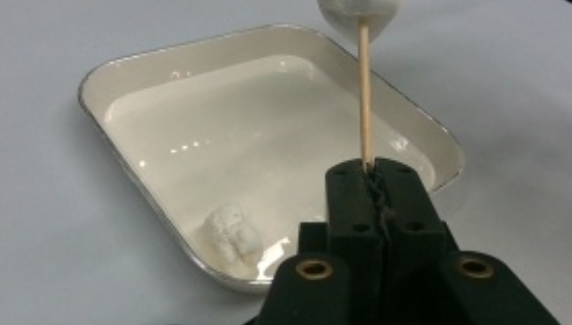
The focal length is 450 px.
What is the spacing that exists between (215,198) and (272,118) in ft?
0.216

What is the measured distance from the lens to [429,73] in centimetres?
31.3

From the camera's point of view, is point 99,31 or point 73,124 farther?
point 99,31

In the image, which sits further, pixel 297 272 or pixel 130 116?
pixel 130 116

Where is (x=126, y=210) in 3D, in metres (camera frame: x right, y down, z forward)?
(-0.068, 0.021, 0.196)

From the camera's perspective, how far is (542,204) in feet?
0.767

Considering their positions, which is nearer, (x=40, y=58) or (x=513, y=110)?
(x=40, y=58)

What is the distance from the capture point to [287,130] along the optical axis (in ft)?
0.802

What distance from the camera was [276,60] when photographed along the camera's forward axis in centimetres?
29.0

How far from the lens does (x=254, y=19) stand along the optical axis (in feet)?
1.082

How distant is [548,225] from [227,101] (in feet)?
0.612

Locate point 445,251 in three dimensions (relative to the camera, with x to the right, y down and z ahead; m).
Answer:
(0.028, 0.016, 0.076)

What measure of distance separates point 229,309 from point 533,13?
16.62 inches

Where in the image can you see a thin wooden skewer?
[365, 89]

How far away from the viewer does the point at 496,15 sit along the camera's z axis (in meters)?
0.408

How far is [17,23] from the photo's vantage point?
284 millimetres

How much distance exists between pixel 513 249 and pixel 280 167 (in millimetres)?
122

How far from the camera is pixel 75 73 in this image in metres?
0.258
